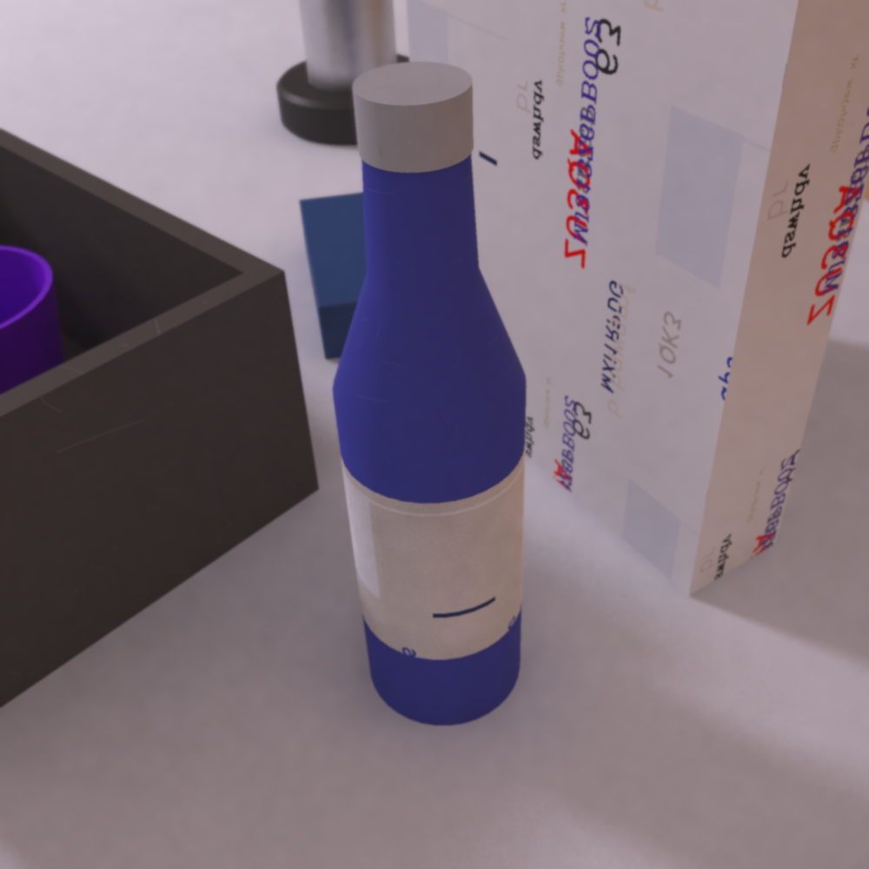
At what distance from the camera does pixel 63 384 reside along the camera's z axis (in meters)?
0.34

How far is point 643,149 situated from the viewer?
0.33 metres

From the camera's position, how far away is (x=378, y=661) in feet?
1.19

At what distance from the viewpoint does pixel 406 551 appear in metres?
0.31

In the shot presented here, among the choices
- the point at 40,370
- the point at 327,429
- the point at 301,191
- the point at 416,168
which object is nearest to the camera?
the point at 416,168

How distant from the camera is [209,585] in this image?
42.8cm

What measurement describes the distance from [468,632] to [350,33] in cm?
56.4

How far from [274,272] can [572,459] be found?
0.16m

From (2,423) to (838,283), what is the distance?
29.3cm

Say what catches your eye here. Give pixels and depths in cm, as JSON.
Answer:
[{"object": "bottle", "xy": [430, 413], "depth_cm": 27.8}]

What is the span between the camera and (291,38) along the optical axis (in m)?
1.00

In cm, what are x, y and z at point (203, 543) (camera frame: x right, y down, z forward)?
(-10.1, 4.8, 42.9)

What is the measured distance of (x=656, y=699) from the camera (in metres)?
0.37

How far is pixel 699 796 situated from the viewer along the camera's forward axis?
1.124 ft

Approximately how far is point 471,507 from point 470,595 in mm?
40

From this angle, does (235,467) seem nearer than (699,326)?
No

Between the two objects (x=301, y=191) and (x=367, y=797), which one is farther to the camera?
(x=301, y=191)

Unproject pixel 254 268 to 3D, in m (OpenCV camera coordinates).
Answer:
(-0.073, -0.067, 0.399)
